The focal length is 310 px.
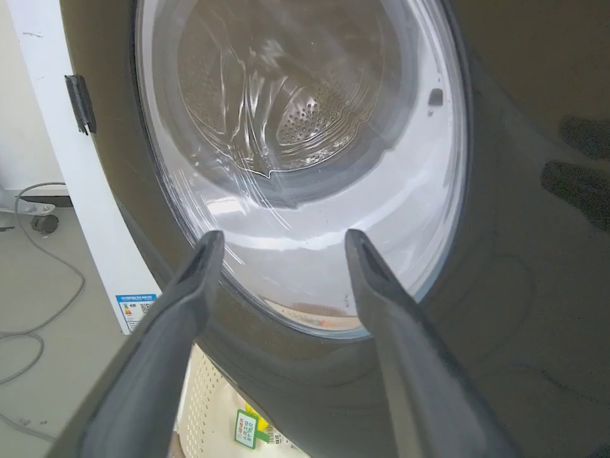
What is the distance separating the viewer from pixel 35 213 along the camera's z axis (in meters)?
0.860

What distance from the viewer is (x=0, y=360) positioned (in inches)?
21.83

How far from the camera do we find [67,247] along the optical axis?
828 millimetres

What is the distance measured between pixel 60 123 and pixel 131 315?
14.04 inches

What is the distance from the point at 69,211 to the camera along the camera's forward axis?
0.958 m

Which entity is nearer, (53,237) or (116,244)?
(116,244)

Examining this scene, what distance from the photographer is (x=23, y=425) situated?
1.550 feet

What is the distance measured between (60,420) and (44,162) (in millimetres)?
757

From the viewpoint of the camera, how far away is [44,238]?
33.33 inches

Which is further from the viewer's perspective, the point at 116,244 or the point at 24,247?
the point at 24,247

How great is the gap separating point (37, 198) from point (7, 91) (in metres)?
0.326

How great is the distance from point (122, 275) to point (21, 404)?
0.294 m

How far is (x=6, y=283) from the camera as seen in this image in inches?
27.83

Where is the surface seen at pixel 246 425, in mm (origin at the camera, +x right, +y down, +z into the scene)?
(-90, 298, 472)

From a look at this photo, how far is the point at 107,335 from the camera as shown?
2.041ft

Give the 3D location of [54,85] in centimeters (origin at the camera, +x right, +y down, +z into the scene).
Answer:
(-28.5, -16.3, 32.6)
